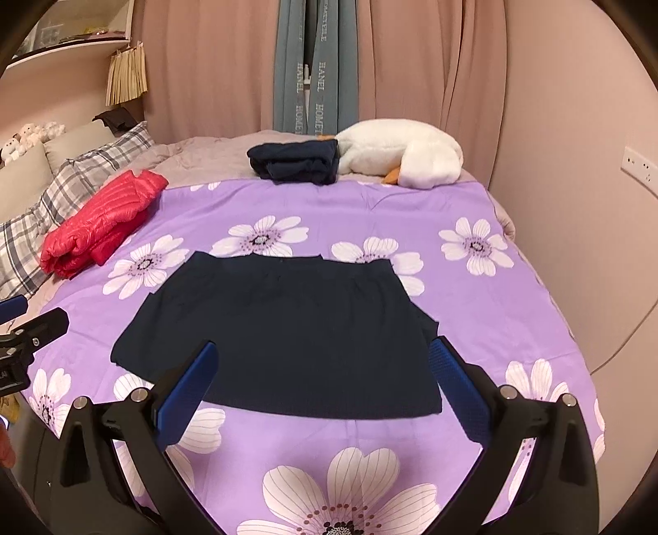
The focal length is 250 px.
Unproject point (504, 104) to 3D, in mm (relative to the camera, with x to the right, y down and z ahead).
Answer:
(1085, -992, 1008)

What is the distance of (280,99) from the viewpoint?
1.184 metres

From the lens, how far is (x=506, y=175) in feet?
3.808

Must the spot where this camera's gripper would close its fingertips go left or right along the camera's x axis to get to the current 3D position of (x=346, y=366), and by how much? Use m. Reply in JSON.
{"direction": "right", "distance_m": 0.029}

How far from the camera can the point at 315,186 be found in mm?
791

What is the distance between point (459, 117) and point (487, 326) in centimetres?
130.6

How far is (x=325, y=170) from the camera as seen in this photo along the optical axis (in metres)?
0.760

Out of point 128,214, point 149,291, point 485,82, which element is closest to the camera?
point 149,291

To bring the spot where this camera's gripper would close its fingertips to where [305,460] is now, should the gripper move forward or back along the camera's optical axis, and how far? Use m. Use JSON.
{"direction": "forward", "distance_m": 0.127}

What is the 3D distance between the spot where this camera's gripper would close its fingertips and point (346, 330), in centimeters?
29.6

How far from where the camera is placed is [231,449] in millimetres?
259

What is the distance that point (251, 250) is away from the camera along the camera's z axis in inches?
24.23

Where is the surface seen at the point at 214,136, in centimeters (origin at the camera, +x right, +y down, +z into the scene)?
(-71.1, -83.9, 135.6)

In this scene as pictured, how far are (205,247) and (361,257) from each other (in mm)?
410

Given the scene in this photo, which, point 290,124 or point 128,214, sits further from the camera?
point 290,124

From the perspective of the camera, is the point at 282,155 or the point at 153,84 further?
the point at 153,84

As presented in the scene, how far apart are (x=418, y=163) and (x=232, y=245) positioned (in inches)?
24.50

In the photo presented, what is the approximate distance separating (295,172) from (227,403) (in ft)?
2.219

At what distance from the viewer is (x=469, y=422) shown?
0.225ft

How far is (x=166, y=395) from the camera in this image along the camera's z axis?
0.067 metres

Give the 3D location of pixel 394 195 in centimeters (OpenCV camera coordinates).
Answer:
(21.9, -23.0, 77.0)

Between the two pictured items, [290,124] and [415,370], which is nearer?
[415,370]

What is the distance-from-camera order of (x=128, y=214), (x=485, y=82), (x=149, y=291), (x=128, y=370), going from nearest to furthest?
(x=128, y=370) < (x=149, y=291) < (x=128, y=214) < (x=485, y=82)

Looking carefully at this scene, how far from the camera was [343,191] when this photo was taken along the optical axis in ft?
2.574

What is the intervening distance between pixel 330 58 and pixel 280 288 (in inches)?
51.22

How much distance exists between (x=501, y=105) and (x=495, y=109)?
0.060 meters

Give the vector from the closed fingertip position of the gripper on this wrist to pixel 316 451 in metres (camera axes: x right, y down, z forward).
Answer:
(-0.013, 0.203, 0.138)
